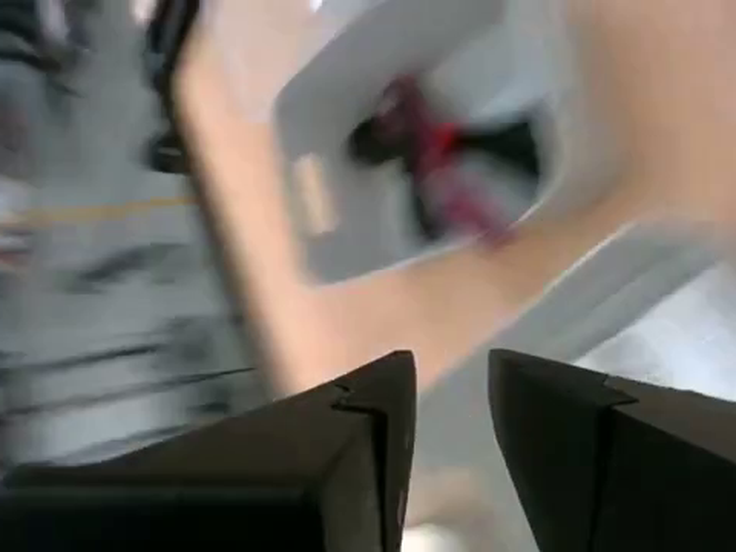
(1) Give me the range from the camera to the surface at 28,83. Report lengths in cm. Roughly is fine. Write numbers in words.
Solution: four hundred thirty-three centimetres
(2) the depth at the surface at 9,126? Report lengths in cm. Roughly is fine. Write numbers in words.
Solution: four hundred twenty-four centimetres
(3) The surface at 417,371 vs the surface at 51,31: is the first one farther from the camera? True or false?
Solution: false
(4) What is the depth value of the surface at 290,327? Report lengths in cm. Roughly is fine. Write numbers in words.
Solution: fifty-four centimetres
